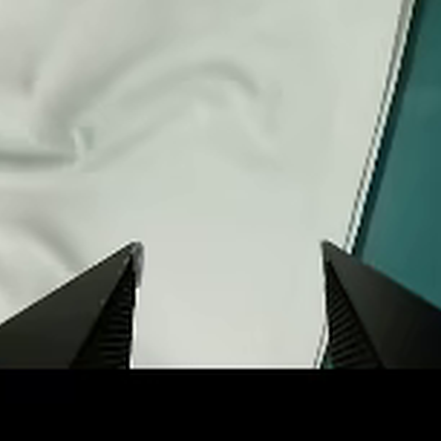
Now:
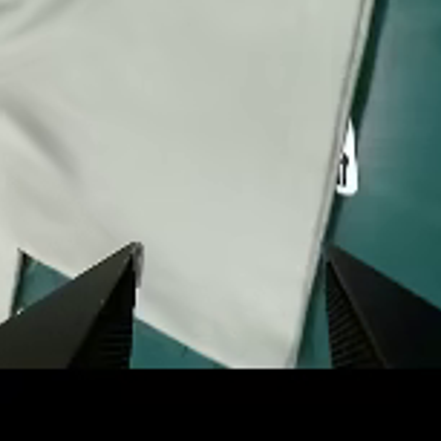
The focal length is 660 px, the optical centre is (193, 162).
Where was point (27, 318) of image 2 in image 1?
on the gripper
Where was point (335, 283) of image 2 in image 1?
on the gripper
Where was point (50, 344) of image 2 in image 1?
on the gripper
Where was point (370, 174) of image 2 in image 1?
hidden
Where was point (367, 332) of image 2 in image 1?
on the gripper
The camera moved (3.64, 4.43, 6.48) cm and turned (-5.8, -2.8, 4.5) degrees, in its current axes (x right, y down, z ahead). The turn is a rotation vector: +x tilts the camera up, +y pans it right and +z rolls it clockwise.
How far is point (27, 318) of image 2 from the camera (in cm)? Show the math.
Match in image 1: it moves with the camera, so can't triangulate
Depth ≈ 12.2 cm
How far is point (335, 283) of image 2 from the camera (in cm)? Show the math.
Match in image 1: it moves with the camera, so can't triangulate
Depth ≈ 14.6 cm
